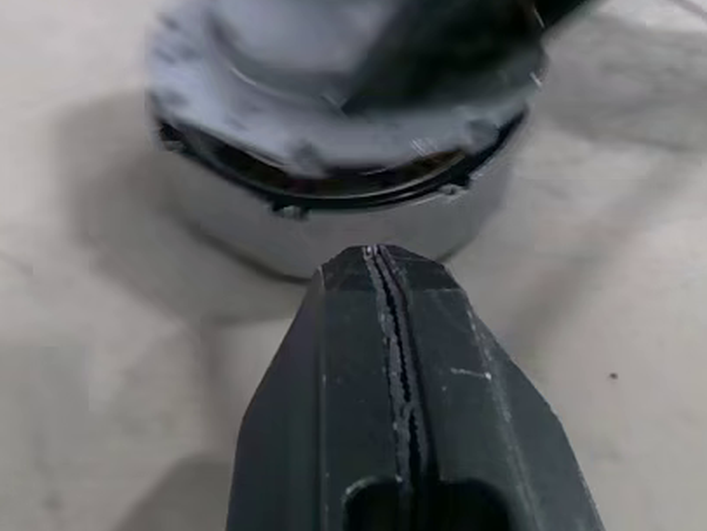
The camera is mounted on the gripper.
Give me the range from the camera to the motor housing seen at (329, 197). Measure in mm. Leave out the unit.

137

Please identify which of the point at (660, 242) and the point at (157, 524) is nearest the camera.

point at (157, 524)

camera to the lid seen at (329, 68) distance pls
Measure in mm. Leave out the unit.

141

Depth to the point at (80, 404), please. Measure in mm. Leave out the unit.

143

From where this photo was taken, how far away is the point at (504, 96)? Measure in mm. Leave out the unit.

139

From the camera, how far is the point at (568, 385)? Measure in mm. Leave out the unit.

149

